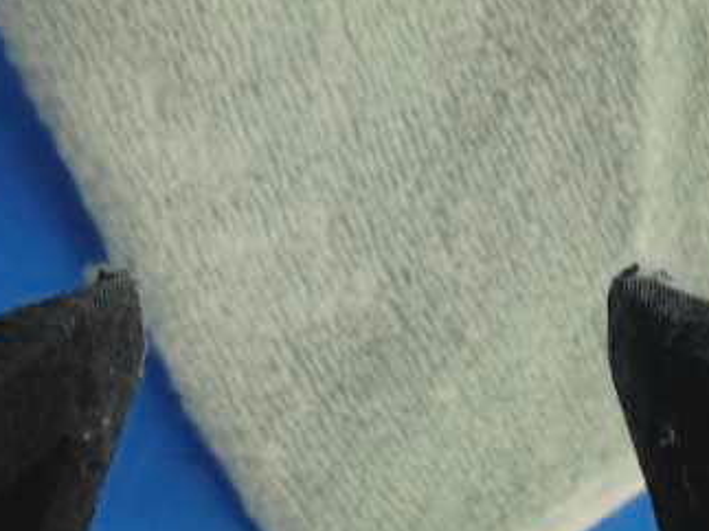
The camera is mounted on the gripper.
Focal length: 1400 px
How far is the towel at pixel (411,75) from the surface at (3,207)? -> 7.7 centimetres.
What depth would a depth sensor at the camera report for the towel at pixel (411,75)? -> 25.6 centimetres.
How far is the surface at (345,12) from where the picture was taken? -> 25.1 centimetres.
